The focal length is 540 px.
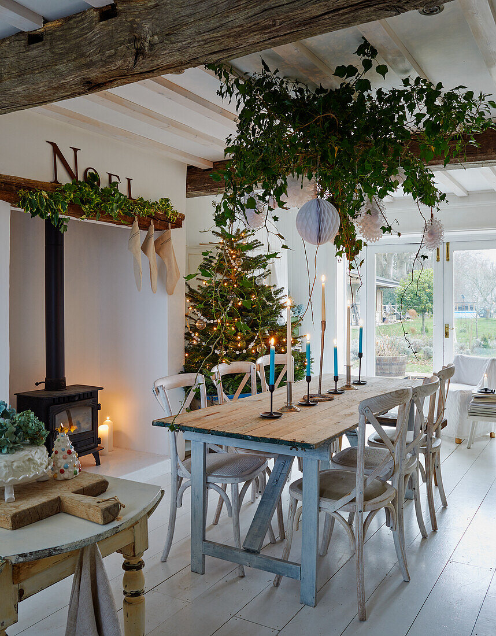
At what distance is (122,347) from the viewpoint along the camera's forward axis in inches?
185

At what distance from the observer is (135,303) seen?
4617 mm

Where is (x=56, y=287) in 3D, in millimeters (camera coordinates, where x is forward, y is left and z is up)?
(3850, 1364, 217)

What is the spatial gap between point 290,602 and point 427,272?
5.37m

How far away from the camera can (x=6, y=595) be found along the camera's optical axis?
54.7 inches

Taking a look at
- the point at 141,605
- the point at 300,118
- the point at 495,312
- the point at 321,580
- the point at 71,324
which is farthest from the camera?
the point at 495,312

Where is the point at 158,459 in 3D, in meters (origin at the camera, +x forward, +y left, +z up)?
(4.40, 0.73, -1.15)

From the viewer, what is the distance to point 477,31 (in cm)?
238

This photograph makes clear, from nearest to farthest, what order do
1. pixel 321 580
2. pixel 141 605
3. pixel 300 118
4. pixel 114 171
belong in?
pixel 141 605
pixel 321 580
pixel 300 118
pixel 114 171

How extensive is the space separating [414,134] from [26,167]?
7.50 ft

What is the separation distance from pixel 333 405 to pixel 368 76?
5.98 ft

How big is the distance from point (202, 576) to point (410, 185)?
2.22 m

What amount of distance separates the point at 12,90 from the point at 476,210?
5482mm

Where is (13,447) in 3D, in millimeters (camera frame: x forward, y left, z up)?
(1657, 720, -399)

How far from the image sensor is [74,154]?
361cm

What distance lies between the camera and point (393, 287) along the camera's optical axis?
7.21 m

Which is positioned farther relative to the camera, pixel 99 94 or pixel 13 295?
pixel 13 295

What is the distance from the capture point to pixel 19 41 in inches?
86.4

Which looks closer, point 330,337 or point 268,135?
point 268,135

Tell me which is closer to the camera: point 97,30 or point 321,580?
point 97,30

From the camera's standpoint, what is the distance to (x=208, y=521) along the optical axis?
128 inches

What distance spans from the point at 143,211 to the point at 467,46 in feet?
7.91

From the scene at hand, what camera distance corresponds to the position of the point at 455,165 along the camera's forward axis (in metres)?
3.80
